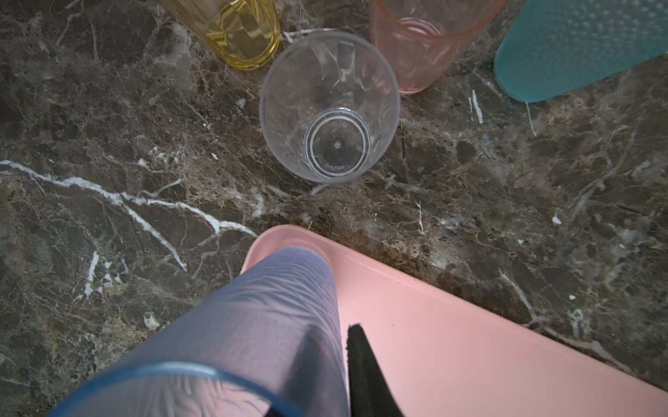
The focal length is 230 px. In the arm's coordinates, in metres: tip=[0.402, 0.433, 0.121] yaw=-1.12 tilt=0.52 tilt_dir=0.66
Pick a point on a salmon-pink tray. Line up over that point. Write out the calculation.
Salmon-pink tray: pixel (462, 362)
Spot straight below the gripper: (331, 340)
Offset right in the picture ≈ 0.092 m
Offset up in the picture ≈ -0.061 m
Picture right, in the arm's axes = (cos(yaw), sin(yaw)) = (cos(-1.12), sin(-1.12)) = (0.436, -0.900)
Picture up, in the arm's axes = (-sin(yaw), cos(yaw)) = (0.900, 0.436)
Move = offset right · picture right + offset up · picture up = 0.092 · (0.436, -0.900) + (-0.061) · (0.900, 0.436) = (-0.015, -0.109) m
Goal = tip + move = (0.402, 0.433) + (-0.015, -0.109) = (0.387, 0.324) m
Distance to move = √((-0.015)² + (-0.109)²) = 0.110 m
Lined up to begin with (within 0.02 m)? 0.110 ≥ 0.02, so no
